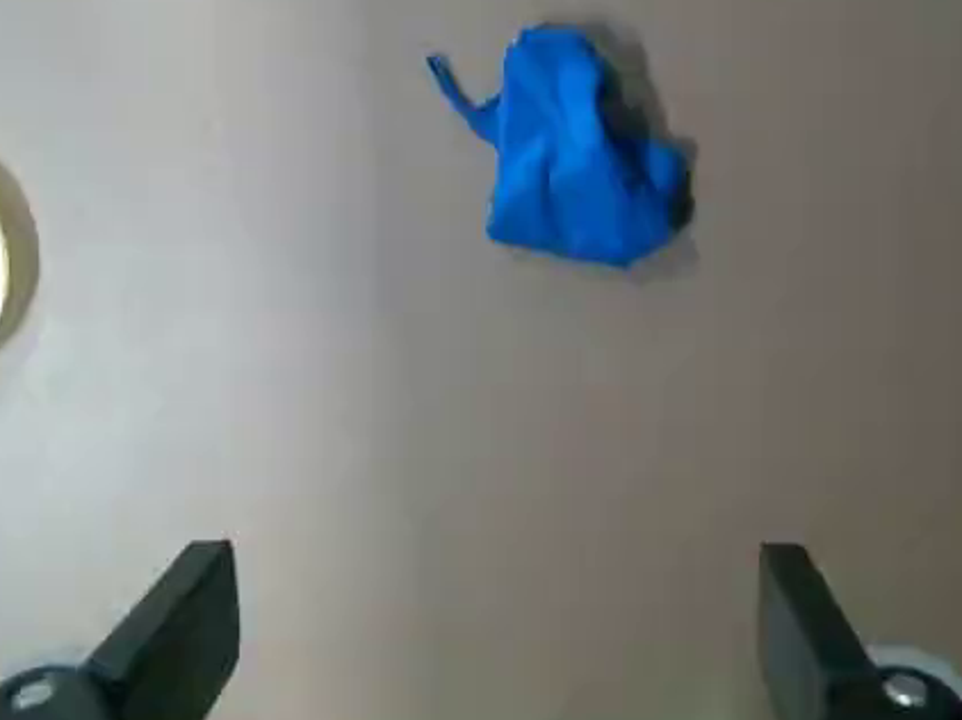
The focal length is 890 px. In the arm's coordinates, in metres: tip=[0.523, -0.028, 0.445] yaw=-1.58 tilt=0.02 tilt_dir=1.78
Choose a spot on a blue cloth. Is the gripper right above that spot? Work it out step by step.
Blue cloth: pixel (587, 192)
Where the gripper would land: (553, 250)
Gap right in the picture ≈ 0.022 m
Gap up in the picture ≈ 0.038 m
Picture right, in the arm's axes = (cos(yaw), sin(yaw)) = (cos(-1.58), sin(-1.58)) = (-0.009, -1.000)
Picture up, in the arm's axes = (-sin(yaw), cos(yaw)) = (1.000, -0.009)
Move = gap right × picture right + gap up × picture up = 0.022 × (-0.009, -1.000) + 0.038 × (1.000, -0.009) = (0.038, -0.022) m
Target = tip + move = (0.523, -0.028) + (0.038, -0.022) = (0.561, -0.050) m
Distance to move = √(0.038² + (-0.022)²) = 0.044 m
Lined up (within 0.02 m)? 0.044 ≥ 0.02, so no
